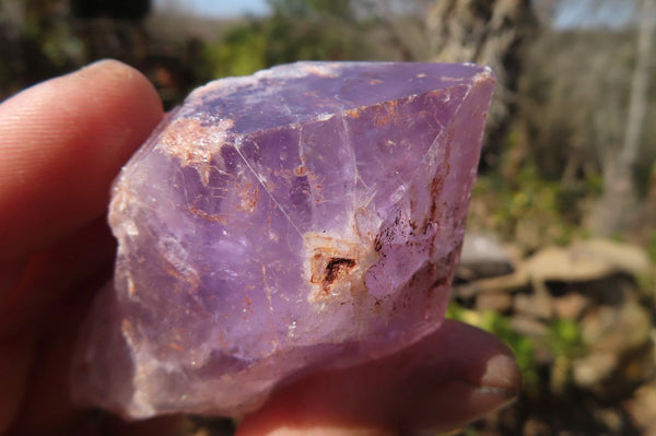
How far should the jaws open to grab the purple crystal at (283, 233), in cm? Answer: 4 cm
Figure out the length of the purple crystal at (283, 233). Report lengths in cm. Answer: 6 cm
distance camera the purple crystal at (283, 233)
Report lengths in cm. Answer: 7 cm
